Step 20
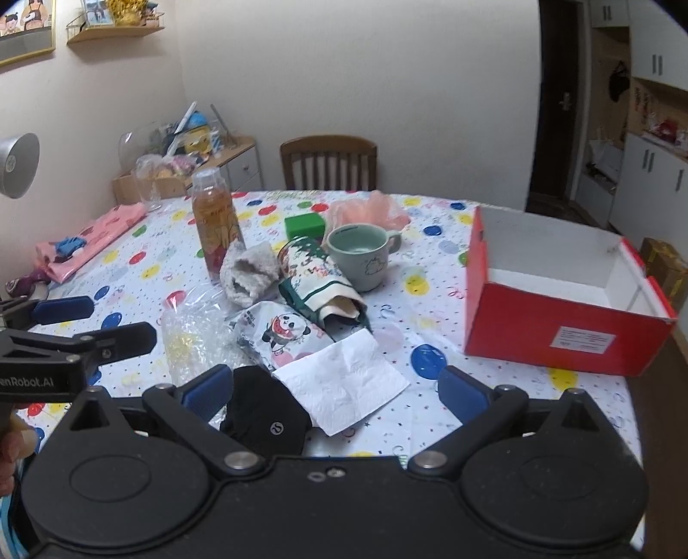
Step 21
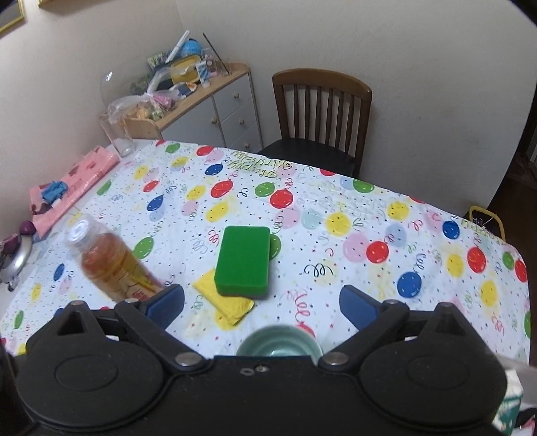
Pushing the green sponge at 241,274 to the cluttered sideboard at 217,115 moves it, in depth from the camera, farther
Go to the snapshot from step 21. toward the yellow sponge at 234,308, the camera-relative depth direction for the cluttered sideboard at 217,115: closer
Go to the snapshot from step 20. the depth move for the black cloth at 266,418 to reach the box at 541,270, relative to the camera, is farther
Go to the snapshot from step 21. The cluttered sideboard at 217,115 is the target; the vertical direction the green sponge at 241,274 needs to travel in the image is up.
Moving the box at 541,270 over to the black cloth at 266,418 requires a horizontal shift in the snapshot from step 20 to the left.
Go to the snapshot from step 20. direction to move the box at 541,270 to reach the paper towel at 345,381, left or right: left
